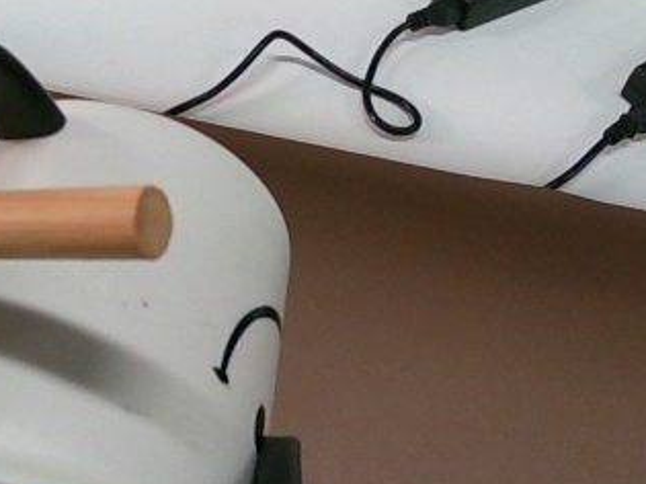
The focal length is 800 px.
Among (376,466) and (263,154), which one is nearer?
(376,466)

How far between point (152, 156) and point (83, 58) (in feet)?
1.47

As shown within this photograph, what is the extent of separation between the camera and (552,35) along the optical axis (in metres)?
0.62

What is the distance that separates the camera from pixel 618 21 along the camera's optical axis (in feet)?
2.10

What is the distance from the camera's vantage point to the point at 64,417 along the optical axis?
0.12 metres

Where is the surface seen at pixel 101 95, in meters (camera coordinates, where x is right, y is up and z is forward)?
(-0.156, 0.104, 0.547)

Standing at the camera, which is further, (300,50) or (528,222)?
(300,50)

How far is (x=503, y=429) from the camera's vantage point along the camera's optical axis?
442mm

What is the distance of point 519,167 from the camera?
0.55 meters

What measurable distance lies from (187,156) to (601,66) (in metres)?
0.52

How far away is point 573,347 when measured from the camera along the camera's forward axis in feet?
1.55

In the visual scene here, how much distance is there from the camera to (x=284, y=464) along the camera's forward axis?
150 millimetres

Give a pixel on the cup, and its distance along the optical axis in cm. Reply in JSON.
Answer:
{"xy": [23, 364], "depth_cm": 12.1}

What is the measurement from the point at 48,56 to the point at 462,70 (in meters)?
0.31

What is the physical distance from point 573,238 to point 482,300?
0.08 metres

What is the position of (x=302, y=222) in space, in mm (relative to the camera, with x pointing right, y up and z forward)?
(-13, 13, 501)

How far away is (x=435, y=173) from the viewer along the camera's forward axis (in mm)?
531

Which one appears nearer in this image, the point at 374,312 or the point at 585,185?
the point at 374,312
